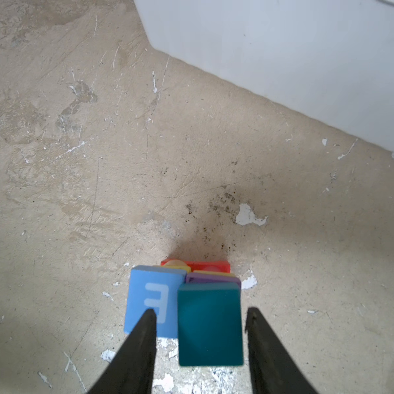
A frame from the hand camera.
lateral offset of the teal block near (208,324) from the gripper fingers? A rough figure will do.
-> 4 millimeters to the right
